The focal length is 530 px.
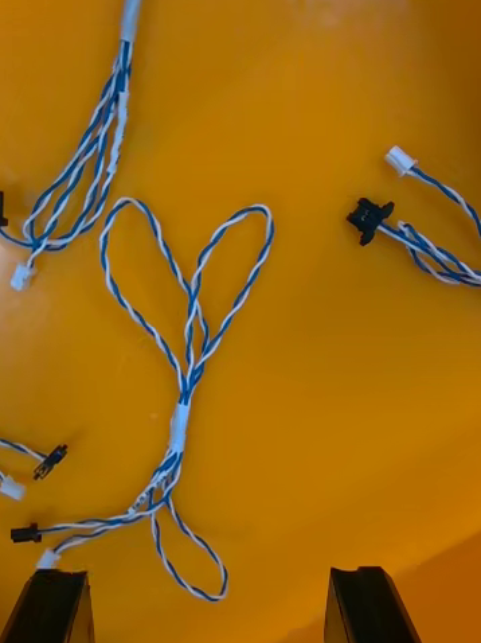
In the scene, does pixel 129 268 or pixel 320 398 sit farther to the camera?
pixel 320 398

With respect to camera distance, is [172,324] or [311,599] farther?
[311,599]

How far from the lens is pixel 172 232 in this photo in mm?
168

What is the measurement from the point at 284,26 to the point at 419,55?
0.040m

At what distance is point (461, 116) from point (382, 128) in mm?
24

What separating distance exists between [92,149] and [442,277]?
0.118 metres

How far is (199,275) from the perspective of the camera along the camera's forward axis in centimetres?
16.6

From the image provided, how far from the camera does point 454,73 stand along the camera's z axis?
6.23 inches

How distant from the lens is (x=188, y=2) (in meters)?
0.148

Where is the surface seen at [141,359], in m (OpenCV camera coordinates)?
(-0.034, 0.013, 0.182)

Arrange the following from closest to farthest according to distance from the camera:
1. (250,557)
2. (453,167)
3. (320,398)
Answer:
(453,167) → (320,398) → (250,557)

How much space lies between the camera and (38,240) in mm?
161

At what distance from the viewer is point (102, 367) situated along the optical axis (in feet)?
0.597

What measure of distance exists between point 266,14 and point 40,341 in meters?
0.123

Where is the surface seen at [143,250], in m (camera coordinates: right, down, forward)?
(-0.031, -0.023, 0.169)

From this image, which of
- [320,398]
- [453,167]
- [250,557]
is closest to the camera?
[453,167]

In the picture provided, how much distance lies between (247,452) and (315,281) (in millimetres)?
69

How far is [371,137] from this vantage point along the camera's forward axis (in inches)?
6.42

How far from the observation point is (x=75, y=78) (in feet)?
0.498

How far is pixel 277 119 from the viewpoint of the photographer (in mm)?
159

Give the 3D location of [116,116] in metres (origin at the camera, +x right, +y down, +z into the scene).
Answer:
(-0.037, -0.060, 0.154)

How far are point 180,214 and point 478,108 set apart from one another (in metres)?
0.095

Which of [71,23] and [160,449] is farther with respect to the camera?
[160,449]
